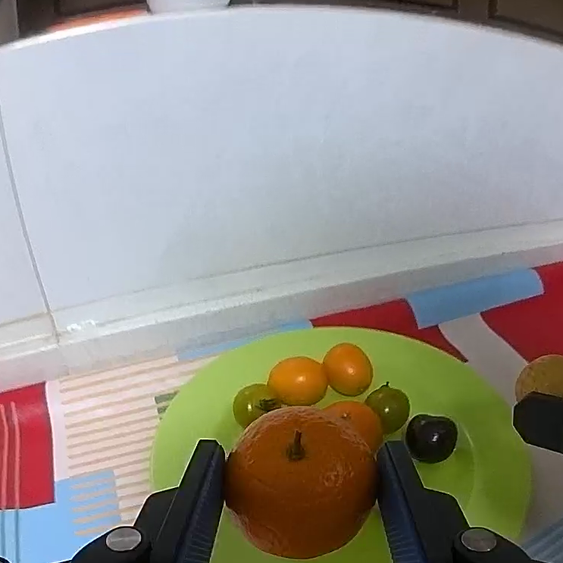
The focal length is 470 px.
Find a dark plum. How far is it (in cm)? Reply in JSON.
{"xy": [430, 438], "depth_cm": 25.1}
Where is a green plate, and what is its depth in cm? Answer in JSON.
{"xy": [495, 425], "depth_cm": 26.8}
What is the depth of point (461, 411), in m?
0.284
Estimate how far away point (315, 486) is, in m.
0.103
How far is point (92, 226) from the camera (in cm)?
27.7
